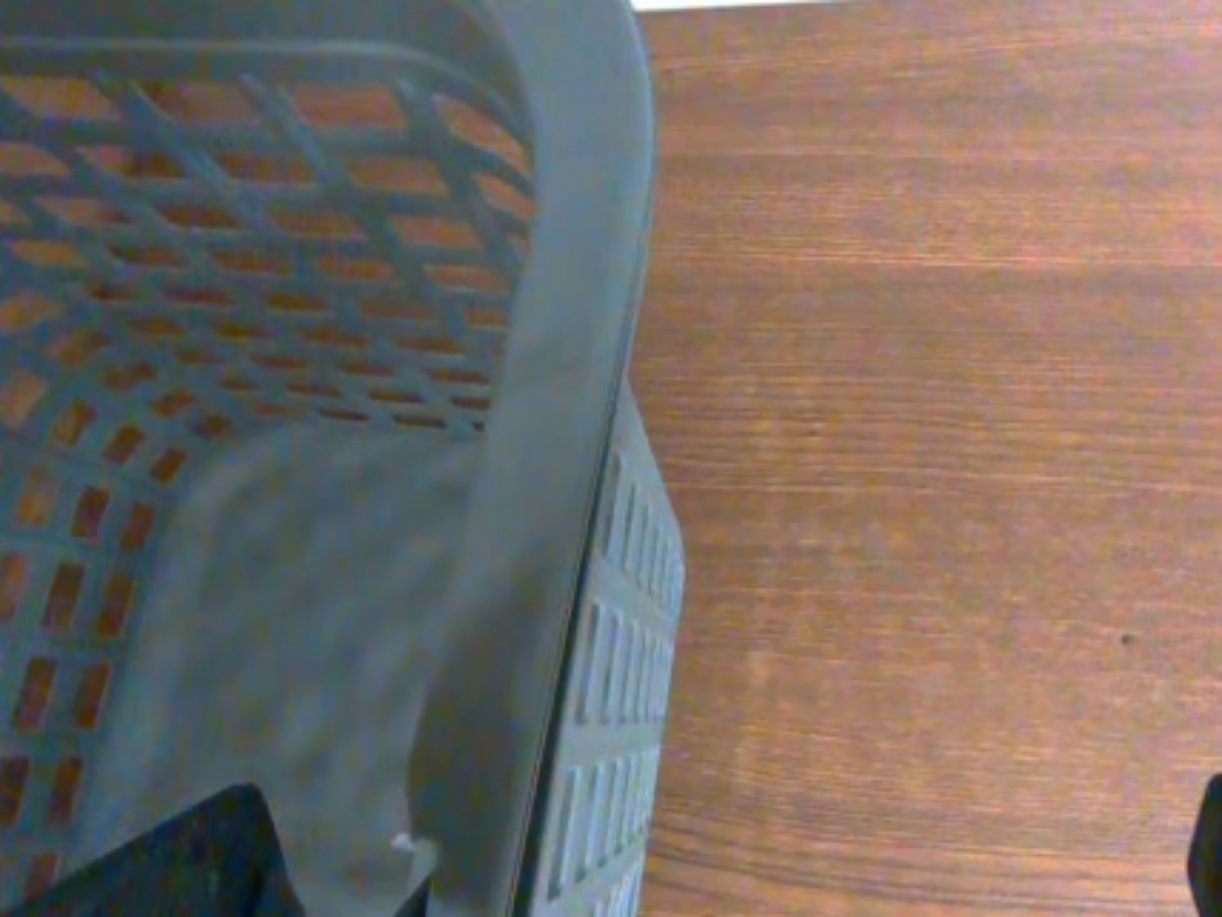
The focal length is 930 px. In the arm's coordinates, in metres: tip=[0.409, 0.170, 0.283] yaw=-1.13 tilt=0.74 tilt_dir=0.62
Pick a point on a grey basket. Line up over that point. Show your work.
Grey basket: pixel (552, 418)
Where the gripper would land: (854, 779)
Gap right in the image ≈ -0.026 m
Gap up in the image ≈ 0.050 m
Image right, in the arm's axes = (cos(yaw), sin(yaw)) = (cos(-1.13), sin(-1.13)) = (0.427, -0.904)
Image up, in the arm's axes = (-sin(yaw), cos(yaw)) = (0.904, 0.427)
Move = gap right × image right + gap up × image up = -0.026 × (0.427, -0.904) + 0.050 × (0.904, 0.427) = (0.034, 0.045) m
Target = tip + move = (0.409, 0.170) + (0.034, 0.045) = (0.443, 0.215) m
Distance to move = √(0.034² + 0.045²) = 0.056 m
Lined up before moving (within 0.02 m)? 0.056 ≥ 0.02, so no
